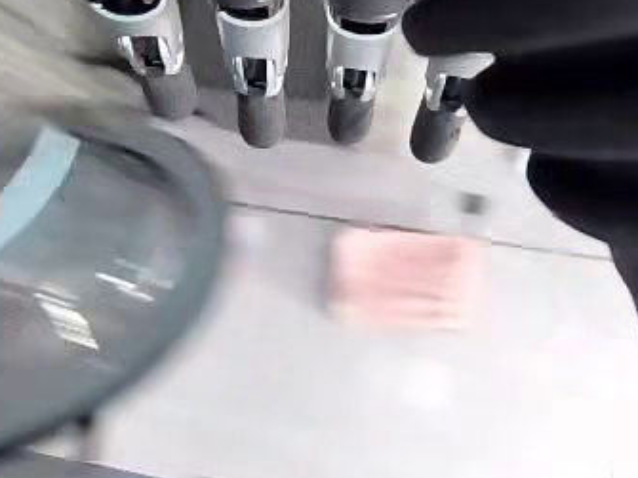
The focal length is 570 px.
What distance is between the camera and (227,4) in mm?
151

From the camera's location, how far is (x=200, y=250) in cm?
59.8

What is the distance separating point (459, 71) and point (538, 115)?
0.087 m

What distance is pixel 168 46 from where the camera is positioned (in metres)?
0.159

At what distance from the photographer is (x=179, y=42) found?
166mm

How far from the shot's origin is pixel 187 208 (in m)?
0.619

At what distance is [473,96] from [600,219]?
0.027m

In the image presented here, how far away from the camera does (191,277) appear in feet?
1.911

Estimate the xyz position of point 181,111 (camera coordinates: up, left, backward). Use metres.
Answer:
(0.045, 0.048, -0.208)

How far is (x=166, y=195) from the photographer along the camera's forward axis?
2.041 ft

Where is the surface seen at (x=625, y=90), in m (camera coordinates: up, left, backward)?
(0.017, -0.036, -0.063)

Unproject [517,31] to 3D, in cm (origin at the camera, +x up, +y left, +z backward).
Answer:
(2.4, -2.3, -6.4)

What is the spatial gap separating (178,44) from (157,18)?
0.027 metres

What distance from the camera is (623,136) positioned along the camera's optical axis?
0.067m

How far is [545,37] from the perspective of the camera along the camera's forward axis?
0.063 metres
